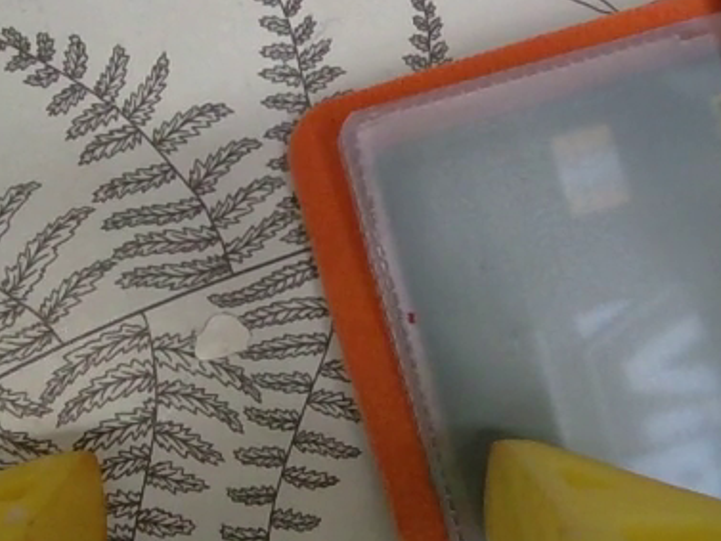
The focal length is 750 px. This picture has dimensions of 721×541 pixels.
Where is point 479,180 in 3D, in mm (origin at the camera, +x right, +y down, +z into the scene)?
(15, -12, 100)

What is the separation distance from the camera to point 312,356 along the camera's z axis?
0.102m

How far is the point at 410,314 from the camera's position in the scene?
0.099m

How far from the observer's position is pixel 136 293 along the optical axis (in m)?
0.099

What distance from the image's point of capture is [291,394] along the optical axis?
4.00 inches

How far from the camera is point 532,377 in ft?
0.334

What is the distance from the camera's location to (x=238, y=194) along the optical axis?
3.95 inches

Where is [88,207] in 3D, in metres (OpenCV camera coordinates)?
(-0.037, -0.008, 0.098)

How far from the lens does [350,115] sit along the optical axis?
0.098 m

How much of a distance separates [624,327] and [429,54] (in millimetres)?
45

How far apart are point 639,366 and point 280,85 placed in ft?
0.202

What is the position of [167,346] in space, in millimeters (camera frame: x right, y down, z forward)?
(-26, 10, 99)

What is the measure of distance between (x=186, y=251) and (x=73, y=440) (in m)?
0.029

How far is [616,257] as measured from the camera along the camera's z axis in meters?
0.103

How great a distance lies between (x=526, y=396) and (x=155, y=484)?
50mm

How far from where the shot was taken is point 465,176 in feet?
0.327

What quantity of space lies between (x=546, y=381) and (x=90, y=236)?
0.064 m

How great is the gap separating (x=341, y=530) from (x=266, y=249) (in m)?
0.039
